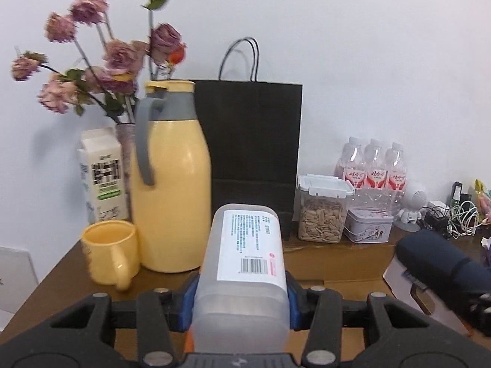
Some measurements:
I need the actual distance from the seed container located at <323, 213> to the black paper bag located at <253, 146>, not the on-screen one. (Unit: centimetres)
19.8
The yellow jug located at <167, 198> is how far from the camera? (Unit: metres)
0.410
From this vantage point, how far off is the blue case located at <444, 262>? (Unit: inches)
7.6
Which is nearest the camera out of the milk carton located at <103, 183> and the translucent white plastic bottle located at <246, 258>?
translucent white plastic bottle
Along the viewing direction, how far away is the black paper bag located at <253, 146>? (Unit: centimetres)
53.0
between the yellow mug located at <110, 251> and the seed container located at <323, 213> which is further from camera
seed container
